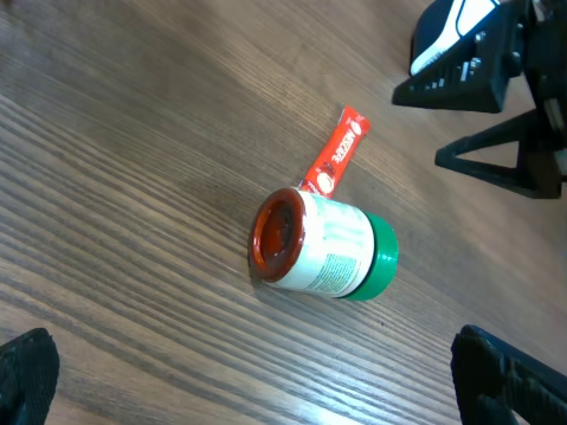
- what is distance of the spot at pixel (66, 349) to the camera
Roughly is fine.
- approximately 19 cm
- what is distance of the spot at pixel (380, 58) to the camera
Roughly is fine.
- approximately 47 cm
- what is distance of the spot at pixel (71, 180) to the camera
Roughly is fine.
- approximately 22 cm
